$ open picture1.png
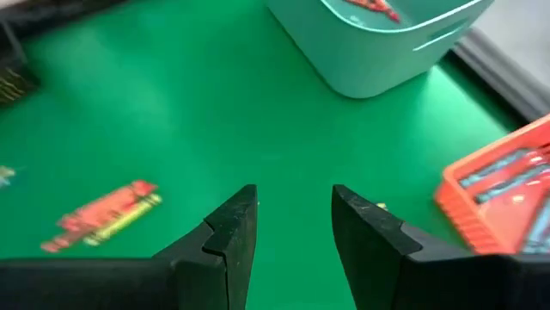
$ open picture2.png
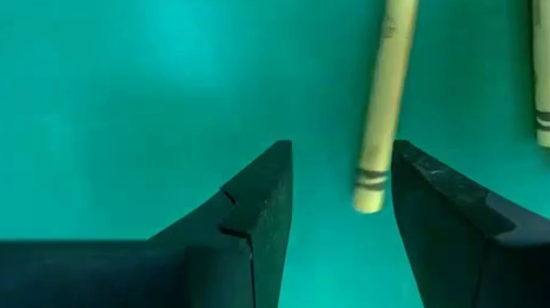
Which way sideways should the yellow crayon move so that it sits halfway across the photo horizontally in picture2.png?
left
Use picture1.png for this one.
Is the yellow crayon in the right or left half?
left
